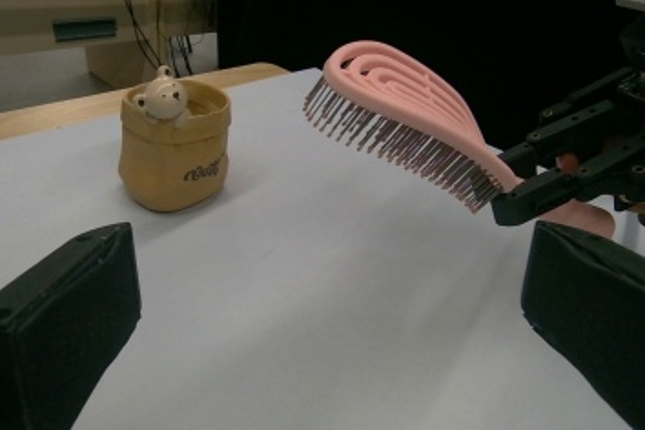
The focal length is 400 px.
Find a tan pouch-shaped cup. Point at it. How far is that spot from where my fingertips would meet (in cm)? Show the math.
Where the fingertips would meet: at (321, 237), depth ~ 11.4 cm
Tan pouch-shaped cup: at (174, 161), depth ~ 27.7 cm
Forward = object depth - fingertip depth = 27.7 - 11.4 = 16.3 cm
Right of the fingertips ~ -9.0 cm
Down from the fingertips ~ -4.3 cm
Total distance = sqrt(forward**2 + right**2 + down**2) = sqrt(16.3**2 + (-9.0)**2 + (-4.3)**2) = 19.1 cm
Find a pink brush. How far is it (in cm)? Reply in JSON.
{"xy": [383, 106], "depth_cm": 16.9}
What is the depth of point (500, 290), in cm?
29.8
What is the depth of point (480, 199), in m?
0.22
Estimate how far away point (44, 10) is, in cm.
122.3
